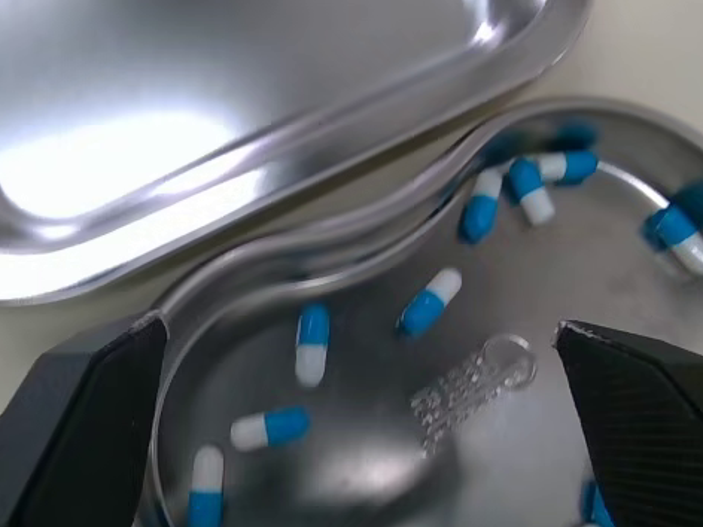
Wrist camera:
Q: depth of the dish at <468, 426>
1) 24 centimeters
2) 38 centimeters
3) 60 centimeters
4) 15 centimeters
A: 4
Q: Between the spot at <329, 492> and the spot at <203, 90>, which is further from where the shot was taken?
1) the spot at <329, 492>
2) the spot at <203, 90>
A: 2
Q: From the camera, how far is the spot at <137, 110>?
1) 10 centimeters
2) 17 centimeters
A: 2
Q: Compute the norm of the vector from the spot at <440, 69> to the dish at <468, 426>.
1) 11 centimeters
2) 20 centimeters
A: 1
